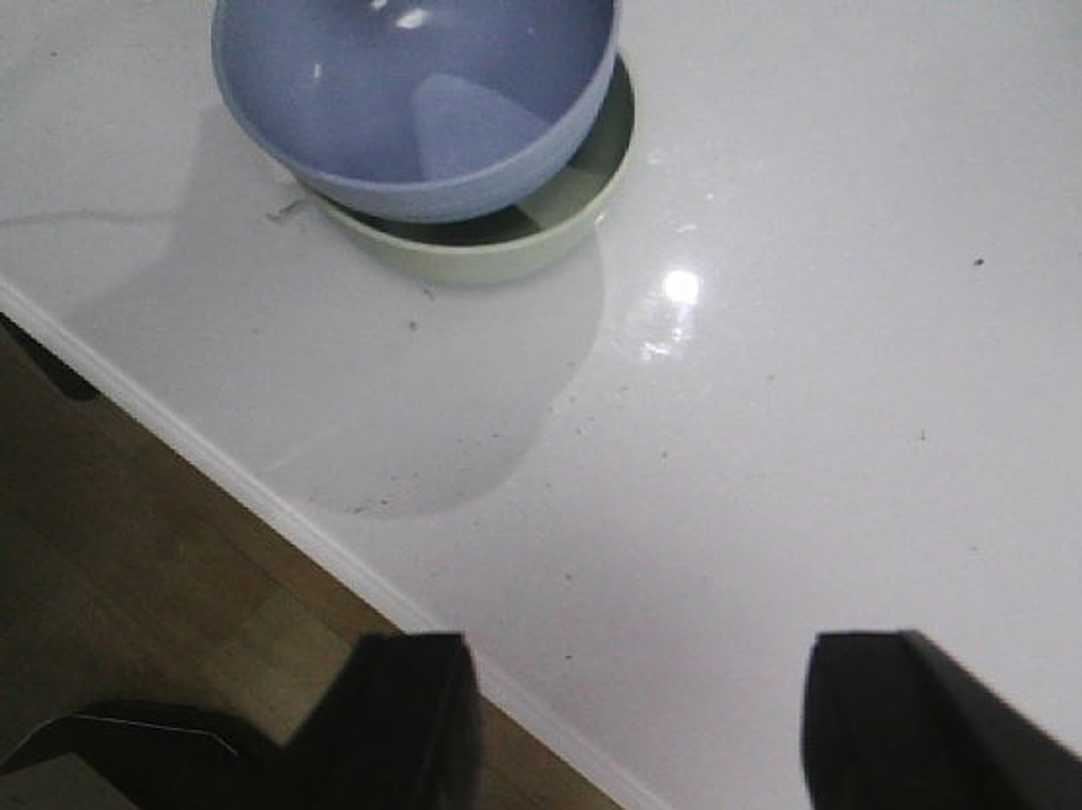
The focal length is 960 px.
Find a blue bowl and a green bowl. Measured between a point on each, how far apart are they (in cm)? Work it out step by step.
Blue bowl: pixel (411, 98), depth ≈ 39.5 cm
Green bowl: pixel (491, 250), depth ≈ 33.7 cm
Difference across the image ≈ 8.4 cm
Depth difference = 39.5 - 33.7 = 5.8 cm
Total distance = sqrt(difference across the image^2 + depth difference^2) = sqrt(8.4^2 + 5.8^2) = 10.2 cm
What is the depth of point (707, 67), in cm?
45.2
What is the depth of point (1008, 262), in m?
0.424
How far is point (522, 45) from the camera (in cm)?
39.8
